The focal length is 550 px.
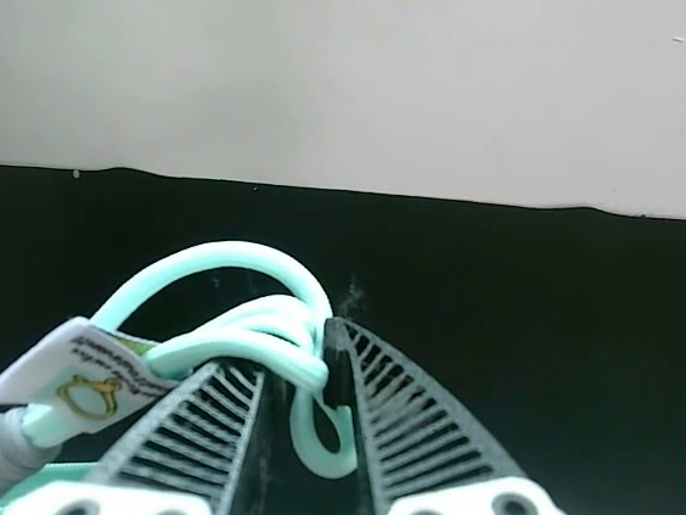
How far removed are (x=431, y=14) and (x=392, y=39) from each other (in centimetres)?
2.8

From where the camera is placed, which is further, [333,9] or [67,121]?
[67,121]

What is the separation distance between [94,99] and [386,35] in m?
0.220

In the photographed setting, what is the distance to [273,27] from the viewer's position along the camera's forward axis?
0.336m

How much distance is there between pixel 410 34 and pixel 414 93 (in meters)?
0.044

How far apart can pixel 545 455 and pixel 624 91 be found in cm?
23.7

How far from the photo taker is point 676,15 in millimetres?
328

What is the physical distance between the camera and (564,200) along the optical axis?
39.8 centimetres

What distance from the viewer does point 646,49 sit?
331 mm

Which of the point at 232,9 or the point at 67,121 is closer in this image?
the point at 232,9

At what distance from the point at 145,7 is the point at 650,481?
0.420 meters

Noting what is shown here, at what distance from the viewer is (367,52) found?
34.4cm

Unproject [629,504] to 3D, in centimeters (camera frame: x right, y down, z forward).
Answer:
(17.1, 14.7, 32.7)

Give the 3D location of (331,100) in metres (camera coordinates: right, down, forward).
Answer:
(-0.008, -0.109, 0.379)

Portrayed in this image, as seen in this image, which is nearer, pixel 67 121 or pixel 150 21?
pixel 150 21

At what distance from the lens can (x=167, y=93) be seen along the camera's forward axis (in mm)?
391

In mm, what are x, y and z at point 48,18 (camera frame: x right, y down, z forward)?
(-187, -151, 350)

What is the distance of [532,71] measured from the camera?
1.129ft

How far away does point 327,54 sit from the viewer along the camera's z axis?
1.142ft

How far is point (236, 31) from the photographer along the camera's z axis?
13.43 inches

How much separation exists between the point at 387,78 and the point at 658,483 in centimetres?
30.3
